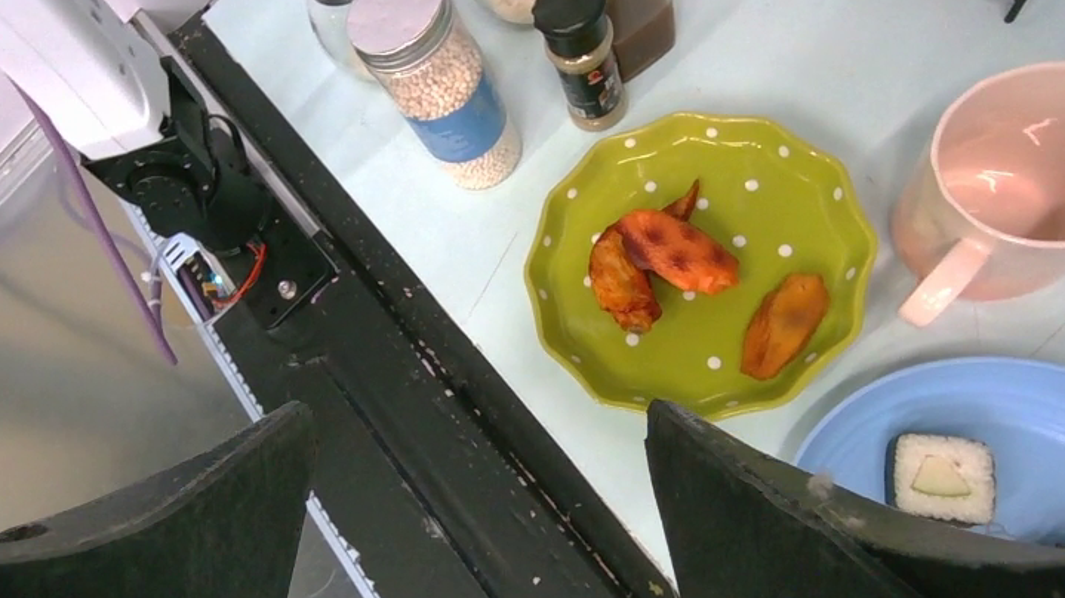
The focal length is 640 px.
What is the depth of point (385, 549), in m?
0.408
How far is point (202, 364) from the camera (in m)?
0.502
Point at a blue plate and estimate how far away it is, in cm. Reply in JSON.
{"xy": [1019, 404], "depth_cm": 31.0}
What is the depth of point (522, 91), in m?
0.469
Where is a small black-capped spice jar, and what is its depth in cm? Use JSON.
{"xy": [571, 21], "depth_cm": 34.7}
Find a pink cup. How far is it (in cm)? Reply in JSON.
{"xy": [988, 239], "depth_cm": 27.1}
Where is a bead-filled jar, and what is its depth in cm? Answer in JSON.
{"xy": [418, 49], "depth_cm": 32.8}
